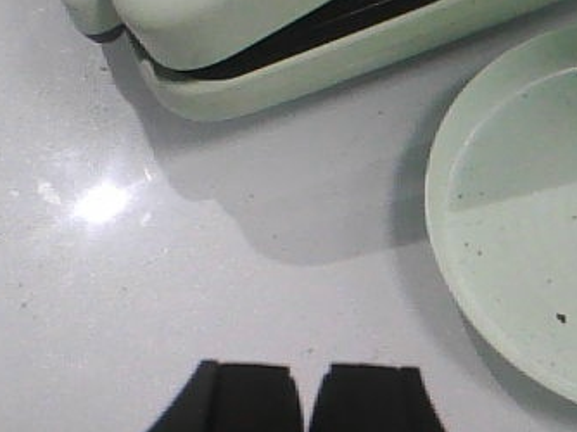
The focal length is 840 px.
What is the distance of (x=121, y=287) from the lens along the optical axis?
1.223 ft

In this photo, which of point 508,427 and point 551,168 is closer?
point 508,427

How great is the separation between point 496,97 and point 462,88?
0.071 feet

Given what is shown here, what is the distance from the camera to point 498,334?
34.2 cm

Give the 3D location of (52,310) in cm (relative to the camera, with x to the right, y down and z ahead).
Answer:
(-10.2, 4.1, 37.0)

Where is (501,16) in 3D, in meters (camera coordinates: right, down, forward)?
(0.095, -0.089, 0.377)

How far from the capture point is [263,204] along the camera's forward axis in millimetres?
384

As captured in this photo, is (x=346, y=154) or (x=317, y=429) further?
(x=346, y=154)

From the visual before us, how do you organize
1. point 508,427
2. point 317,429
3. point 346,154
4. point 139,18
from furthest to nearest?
1. point 346,154
2. point 508,427
3. point 139,18
4. point 317,429

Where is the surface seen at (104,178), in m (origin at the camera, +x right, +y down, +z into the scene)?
(-0.085, -0.017, 0.396)

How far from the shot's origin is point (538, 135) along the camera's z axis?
1.250 ft

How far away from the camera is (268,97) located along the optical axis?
0.360m

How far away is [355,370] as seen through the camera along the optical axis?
0.355ft

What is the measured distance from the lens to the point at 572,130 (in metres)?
0.381

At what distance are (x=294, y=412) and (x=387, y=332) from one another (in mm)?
258

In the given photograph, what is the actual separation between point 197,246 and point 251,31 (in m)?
0.105

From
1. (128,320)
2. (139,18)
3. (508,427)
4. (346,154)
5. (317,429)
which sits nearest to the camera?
(317,429)

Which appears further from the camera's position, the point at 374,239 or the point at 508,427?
the point at 374,239

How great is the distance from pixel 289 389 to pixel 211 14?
0.727 ft

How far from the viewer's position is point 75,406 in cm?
35.2

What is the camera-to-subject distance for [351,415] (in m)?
0.097

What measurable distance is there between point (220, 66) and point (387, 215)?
0.099 metres

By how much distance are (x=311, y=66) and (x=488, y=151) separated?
0.300 feet
